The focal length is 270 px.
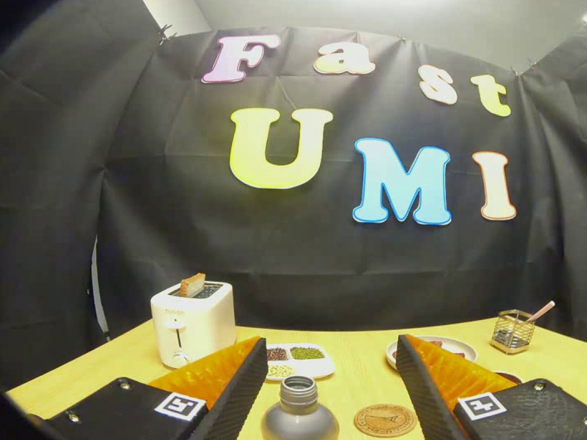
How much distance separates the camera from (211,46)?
84.8 centimetres

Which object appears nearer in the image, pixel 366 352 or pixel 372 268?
pixel 366 352

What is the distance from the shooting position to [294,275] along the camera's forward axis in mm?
718

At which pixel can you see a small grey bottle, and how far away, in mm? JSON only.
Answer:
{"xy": [299, 432], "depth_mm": 138}

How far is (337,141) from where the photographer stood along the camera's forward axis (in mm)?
776

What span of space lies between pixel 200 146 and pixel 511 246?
1107mm

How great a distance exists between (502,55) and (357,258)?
156.6cm

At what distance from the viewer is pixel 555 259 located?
2.137ft

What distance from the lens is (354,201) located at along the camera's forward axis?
746 mm

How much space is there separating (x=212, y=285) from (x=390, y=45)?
120.6 centimetres

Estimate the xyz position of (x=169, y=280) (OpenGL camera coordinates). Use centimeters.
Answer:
(-36.7, -19.3, -71.9)

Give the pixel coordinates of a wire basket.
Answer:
[513, 331]

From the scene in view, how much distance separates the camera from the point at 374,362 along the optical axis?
46.1cm

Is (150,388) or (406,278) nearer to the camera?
(150,388)

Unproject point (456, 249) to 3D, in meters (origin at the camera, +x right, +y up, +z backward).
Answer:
(0.502, -0.103, -0.730)

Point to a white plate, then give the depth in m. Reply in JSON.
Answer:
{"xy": [463, 348], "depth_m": 0.436}

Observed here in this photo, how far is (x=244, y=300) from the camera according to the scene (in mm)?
713

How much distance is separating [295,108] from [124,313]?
923 millimetres

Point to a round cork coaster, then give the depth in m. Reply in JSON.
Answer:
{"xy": [385, 419], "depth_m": 0.259}

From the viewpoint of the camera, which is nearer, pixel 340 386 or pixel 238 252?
pixel 340 386

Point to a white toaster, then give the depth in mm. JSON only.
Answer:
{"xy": [192, 324], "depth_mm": 386}

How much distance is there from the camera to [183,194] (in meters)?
0.741
